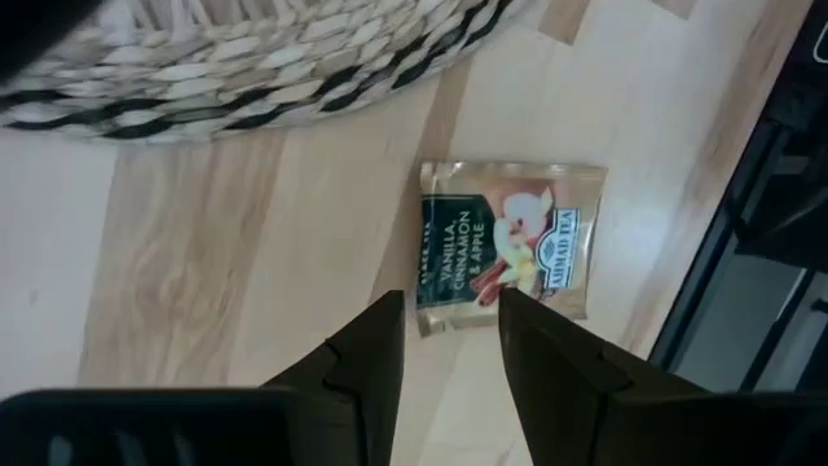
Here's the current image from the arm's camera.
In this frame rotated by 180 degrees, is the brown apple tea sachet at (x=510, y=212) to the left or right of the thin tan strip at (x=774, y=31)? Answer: right
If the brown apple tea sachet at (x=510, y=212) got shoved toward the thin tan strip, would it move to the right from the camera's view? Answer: yes
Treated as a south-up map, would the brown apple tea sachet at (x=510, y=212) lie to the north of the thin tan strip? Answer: yes
